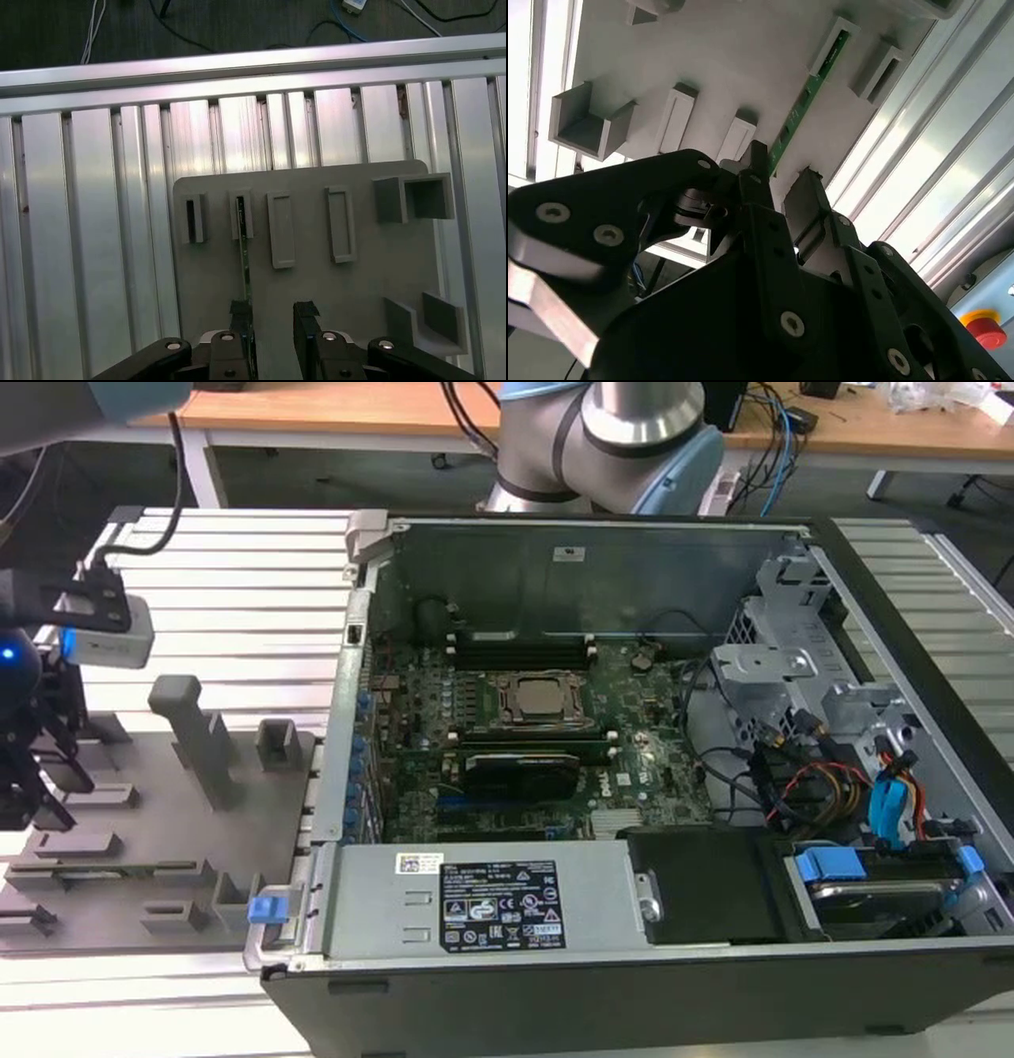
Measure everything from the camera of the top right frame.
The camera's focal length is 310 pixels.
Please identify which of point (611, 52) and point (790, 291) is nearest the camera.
Pretty sure it's point (790, 291).

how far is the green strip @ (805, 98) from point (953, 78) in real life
Best guess: 10.6 centimeters.

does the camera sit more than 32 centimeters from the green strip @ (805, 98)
No.

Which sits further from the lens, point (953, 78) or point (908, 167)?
Point (908, 167) is further away.

